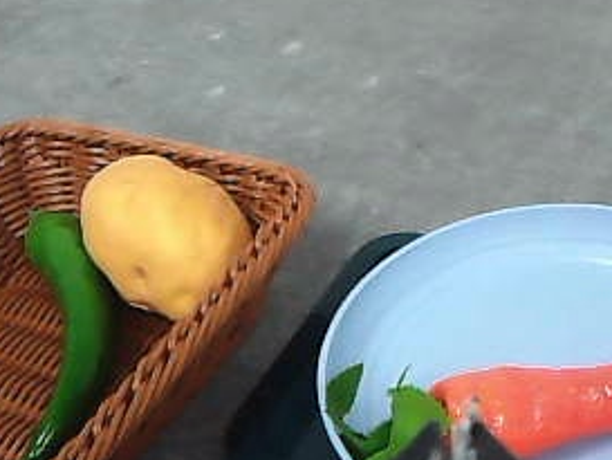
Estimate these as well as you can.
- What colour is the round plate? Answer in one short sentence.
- The plate is light blue.
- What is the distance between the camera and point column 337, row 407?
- 39.1 cm
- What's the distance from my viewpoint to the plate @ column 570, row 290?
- 44.9 cm
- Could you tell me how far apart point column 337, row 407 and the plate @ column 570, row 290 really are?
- 12.9 cm
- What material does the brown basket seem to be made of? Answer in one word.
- Wicker
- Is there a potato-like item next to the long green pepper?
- Yes, there is.
